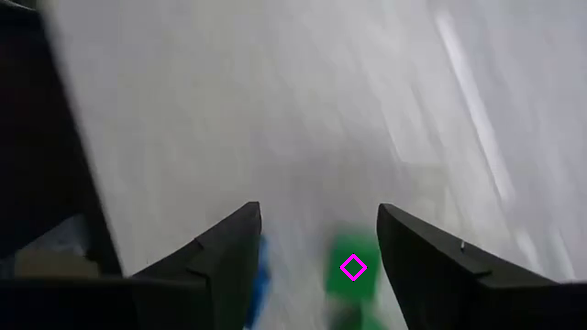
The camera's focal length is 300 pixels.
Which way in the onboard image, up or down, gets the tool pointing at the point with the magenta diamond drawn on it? down
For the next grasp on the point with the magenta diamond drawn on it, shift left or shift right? right
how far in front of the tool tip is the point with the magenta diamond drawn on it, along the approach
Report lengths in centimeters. 4.5 cm
